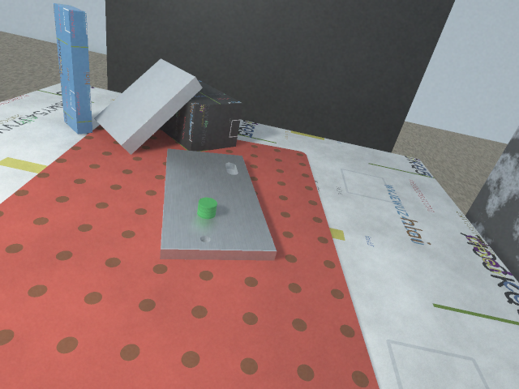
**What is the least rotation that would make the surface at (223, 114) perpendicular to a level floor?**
About 0 deg.

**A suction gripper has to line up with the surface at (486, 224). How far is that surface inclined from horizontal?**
About 90 deg.

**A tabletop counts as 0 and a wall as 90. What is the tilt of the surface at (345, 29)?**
About 90 deg.

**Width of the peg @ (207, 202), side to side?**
About 2 centimetres.

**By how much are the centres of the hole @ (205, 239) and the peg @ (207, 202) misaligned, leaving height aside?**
About 4 centimetres.

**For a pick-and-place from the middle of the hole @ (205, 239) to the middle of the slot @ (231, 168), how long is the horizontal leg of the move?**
About 16 centimetres.

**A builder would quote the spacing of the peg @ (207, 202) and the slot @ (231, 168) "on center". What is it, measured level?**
About 12 centimetres.

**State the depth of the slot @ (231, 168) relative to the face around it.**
About 1 centimetre.

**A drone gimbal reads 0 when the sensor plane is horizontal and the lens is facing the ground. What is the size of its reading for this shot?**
About 61 deg.

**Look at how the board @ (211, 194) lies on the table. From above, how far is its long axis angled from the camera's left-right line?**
About 78 deg.

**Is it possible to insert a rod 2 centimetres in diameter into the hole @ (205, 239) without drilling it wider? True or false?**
False.

